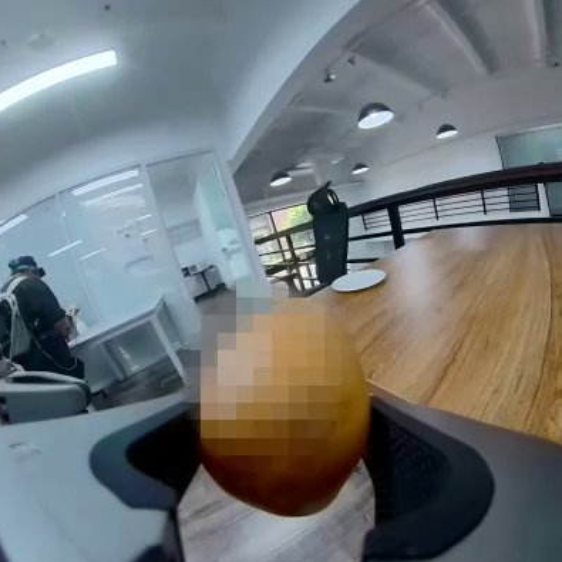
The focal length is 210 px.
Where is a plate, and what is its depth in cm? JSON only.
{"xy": [362, 279], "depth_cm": 59.2}
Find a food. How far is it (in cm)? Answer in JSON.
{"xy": [286, 403], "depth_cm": 6.5}
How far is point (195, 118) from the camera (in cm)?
228.5
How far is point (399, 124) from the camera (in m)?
4.249
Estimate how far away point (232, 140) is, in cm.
234.6
